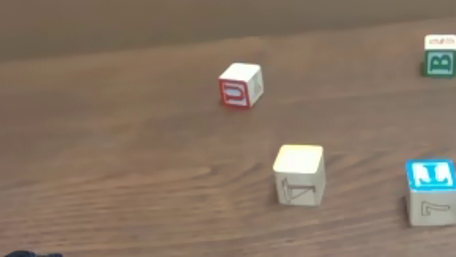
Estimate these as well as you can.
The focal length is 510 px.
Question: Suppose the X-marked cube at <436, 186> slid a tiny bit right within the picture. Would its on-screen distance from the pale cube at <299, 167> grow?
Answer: yes

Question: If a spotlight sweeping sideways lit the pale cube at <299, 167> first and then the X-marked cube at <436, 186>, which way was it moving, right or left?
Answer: right

